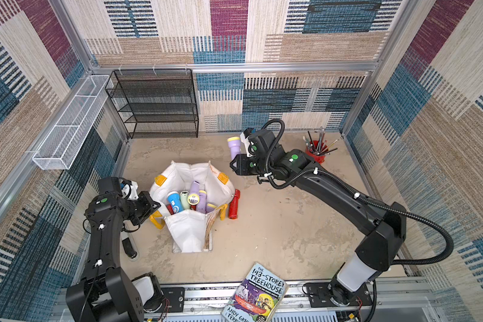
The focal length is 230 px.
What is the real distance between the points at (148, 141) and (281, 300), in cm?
92.5
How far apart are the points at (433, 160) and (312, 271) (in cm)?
53.7
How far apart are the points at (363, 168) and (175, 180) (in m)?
0.90
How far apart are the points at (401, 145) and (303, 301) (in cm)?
67.3
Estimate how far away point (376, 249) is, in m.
0.44
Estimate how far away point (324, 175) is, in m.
0.51
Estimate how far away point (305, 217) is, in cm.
93.7
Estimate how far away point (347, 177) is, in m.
1.05
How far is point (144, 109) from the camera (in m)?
1.15
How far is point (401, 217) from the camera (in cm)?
44.4
